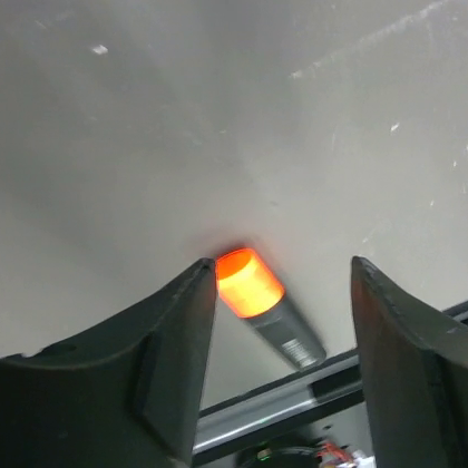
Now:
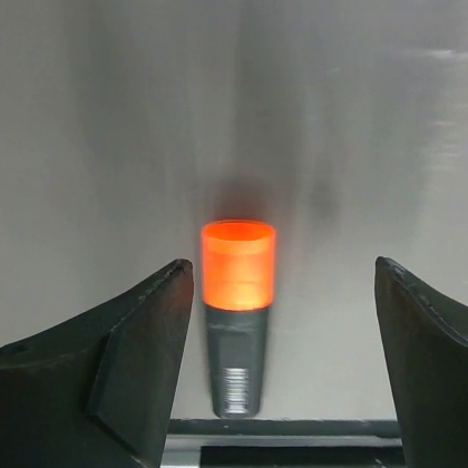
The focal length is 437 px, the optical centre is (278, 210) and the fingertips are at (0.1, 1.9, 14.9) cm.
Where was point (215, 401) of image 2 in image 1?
[291, 362]
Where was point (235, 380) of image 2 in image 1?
[294, 347]
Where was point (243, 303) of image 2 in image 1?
[266, 305]
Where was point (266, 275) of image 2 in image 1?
[269, 282]
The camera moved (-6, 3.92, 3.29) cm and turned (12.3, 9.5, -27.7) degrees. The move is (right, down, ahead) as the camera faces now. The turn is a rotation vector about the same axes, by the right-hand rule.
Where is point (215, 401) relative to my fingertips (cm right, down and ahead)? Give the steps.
In image 1: (291, 362)
Lens distortion: small
With the camera's turn undone = (291, 362) rotated by (-12.3, -9.5, 27.7) degrees = (112, 447)
Disparity in x = 112 - 215 = -103 px
Pixels from centre = 112 - 278 = -166 px
Depth = (focal length × move right - pixels from centre × move ahead) / disparity = (437 × (-6) - (-166) × 3.29) / (-103) = (-2622 - (-546.14)) / (-103) = -2075.86 / (-103) = 20.2 cm
Right of the camera = (x - centre x) × depth / focal length = (215 - 278) × 20.2 / 437 = -2.9 cm
Down from the camera = (y - centre y) × depth / focal length = (401 - 210) × 20.2 / 437 = 8.8 cm
Offset = (right, down, depth) - fingertips = (-2.9, 8.8, 20.2) - (0.1, 1.9, 14.9) = (-3.0, 6.9, 5.3) cm
Is that point where the fingertips would close? no
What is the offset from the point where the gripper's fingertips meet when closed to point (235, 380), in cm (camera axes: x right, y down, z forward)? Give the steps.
In image 1: (294, 347)
Lens distortion: small
With the camera's turn undone = (294, 347) rotated by (-12.3, -9.5, 27.7) degrees = (124, 432)
Disparity in x = 124 - 235 = -111 px
Pixels from centre = 124 - 278 = -154 px
Depth = (focal length × move right - pixels from centre × move ahead) / disparity = (437 × (-6) - (-154) × 3.29) / (-111) = (-2622 - (-506.66)) / (-111) = -2115.34 / (-111) = 19.1 cm
Right of the camera = (x - centre x) × depth / focal length = (235 - 278) × 19.1 / 437 = -1.9 cm
Down from the camera = (y - centre y) × depth / focal length = (380 - 210) × 19.1 / 437 = 7.4 cm
Offset = (right, down, depth) - fingertips = (-1.9, 7.4, 19.1) - (0.1, 1.9, 14.9) = (-2.0, 5.5, 4.2) cm
Is that point where the fingertips would close? no
